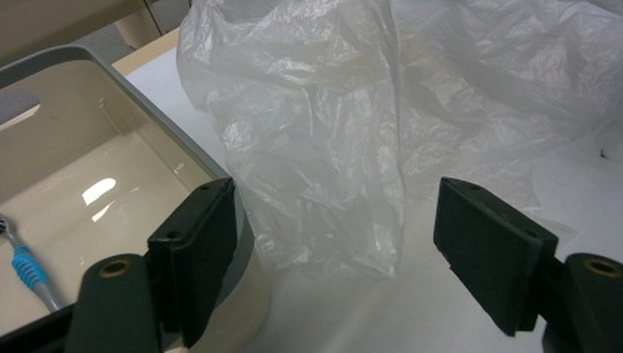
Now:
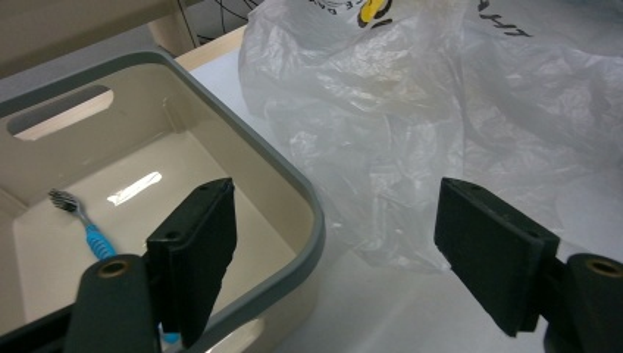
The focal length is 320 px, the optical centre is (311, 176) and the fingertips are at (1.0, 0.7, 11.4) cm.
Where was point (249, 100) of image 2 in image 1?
[190, 94]
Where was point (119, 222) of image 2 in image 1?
[55, 241]
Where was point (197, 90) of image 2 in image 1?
[123, 87]
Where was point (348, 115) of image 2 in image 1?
[290, 93]
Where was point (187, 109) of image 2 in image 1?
[127, 109]
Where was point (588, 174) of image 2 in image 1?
[565, 143]
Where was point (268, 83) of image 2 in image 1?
[203, 70]
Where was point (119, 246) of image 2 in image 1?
[51, 268]
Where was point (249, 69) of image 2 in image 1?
[183, 59]
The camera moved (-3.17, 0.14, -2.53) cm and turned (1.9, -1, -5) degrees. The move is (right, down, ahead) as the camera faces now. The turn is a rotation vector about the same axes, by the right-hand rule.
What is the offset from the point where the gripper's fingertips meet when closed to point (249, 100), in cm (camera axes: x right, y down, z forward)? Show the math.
Same point in image 1: (190, 94)
Lens distortion: small
Without the rotation = (190, 94) rotated by (-1.9, 1, 5) degrees = (204, 96)
Parallax in x = 204 - 249 = -45 px
Pixels from centre = 204 - 311 = -107 px
Depth = (focal length * move right - pixels from centre * move ahead) / parallax = (320 * (-3.17) - (-107) * (-2.53)) / (-45) = (-1014.4 - 270.71) / (-45) = -1285.11 / (-45) = 28.6 cm
Right of the camera = (x - centre x) * depth / focal length = (249 - 311) * 28.6 / 320 = -5.5 cm
Down from the camera = (y - centre y) * depth / focal length = (100 - 176) * 28.6 / 320 = -6.8 cm
Offset = (right, down, depth) - fingertips = (-5.5, -6.8, 28.6) - (1.0, 0.7, 11.4) = (-6.5, -7.5, 17.2) cm
If I closed now, would that point be between the fingertips? no
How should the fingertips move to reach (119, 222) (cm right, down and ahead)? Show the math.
Same point in image 1: (55, 241)
Lens distortion: small
Without the rotation = (55, 241) rotated by (-1.9, 1, 5) degrees = (57, 229)
Parallax in x = 57 - 119 = -62 px
Pixels from centre = 57 - 311 = -254 px
Depth = (focal length * move right - pixels from centre * move ahead) / parallax = (320 * (-3.17) - (-254) * (-2.53)) / (-62) = (-1014.4 - 642.62) / (-62) = -1657.02 / (-62) = 26.7 cm
Right of the camera ~ -16.2 cm
Down from the camera ~ 3.9 cm
Offset = (right, down, depth) - fingertips = (-16.2, 3.9, 26.7) - (1.0, 0.7, 11.4) = (-17.2, 3.2, 15.3) cm
If I closed now, would that point be between the fingertips? no
